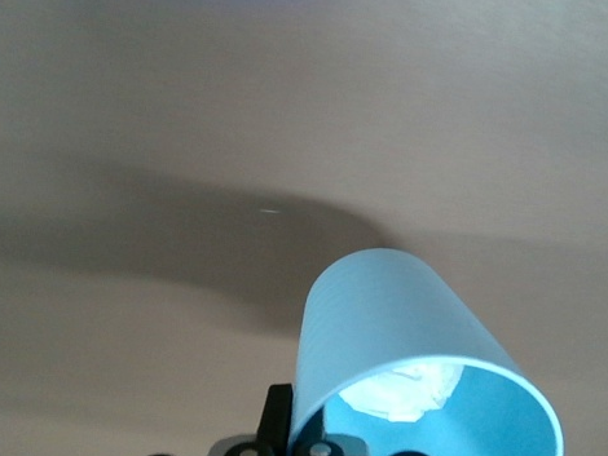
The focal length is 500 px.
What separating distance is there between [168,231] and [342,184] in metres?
0.079

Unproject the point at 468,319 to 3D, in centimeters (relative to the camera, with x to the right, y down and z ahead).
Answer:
(4.9, 2.7, 14.6)

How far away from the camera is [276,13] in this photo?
178 mm

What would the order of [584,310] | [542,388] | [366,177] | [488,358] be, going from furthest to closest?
[542,388]
[584,310]
[366,177]
[488,358]

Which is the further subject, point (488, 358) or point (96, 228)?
point (96, 228)

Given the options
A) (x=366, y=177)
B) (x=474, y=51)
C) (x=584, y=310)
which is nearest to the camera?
(x=474, y=51)

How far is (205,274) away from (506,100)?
149 millimetres

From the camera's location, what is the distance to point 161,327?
0.816ft

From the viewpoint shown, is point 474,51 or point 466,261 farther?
point 466,261

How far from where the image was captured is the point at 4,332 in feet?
0.837

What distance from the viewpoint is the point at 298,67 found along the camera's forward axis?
186mm

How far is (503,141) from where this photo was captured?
19.5cm

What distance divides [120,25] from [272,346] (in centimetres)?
15.8

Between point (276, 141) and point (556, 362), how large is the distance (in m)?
0.180

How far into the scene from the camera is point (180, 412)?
0.277m

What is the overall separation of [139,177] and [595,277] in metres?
0.208

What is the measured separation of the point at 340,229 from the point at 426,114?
6.0 cm

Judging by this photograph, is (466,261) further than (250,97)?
Yes

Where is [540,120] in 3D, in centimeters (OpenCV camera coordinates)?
(9.3, -4.2, 19.1)

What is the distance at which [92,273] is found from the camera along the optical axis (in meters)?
0.236

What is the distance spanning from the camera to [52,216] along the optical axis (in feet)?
0.729

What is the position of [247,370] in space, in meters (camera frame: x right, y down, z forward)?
(-0.029, 0.073, 0.260)

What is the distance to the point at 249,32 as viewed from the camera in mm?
182
